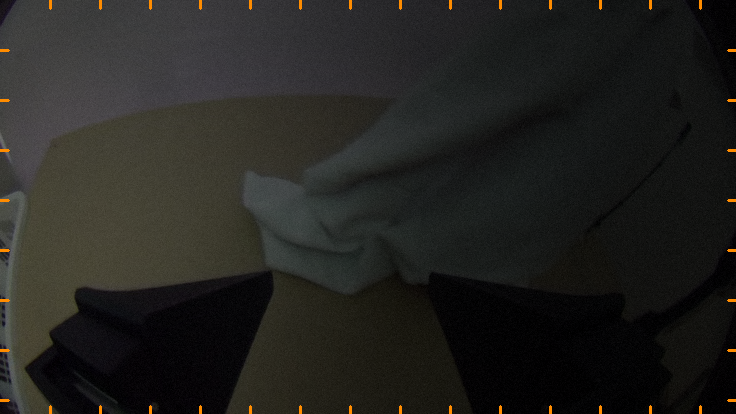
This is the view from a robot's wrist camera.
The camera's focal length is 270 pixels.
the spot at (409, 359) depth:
9.2 in.
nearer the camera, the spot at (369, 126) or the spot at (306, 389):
The spot at (306, 389).
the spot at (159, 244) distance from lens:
8.9 in.
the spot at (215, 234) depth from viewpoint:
9.9 in.
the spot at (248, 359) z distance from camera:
7.7 in.
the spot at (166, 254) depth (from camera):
8.8 in.
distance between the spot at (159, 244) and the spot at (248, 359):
5.9 in.
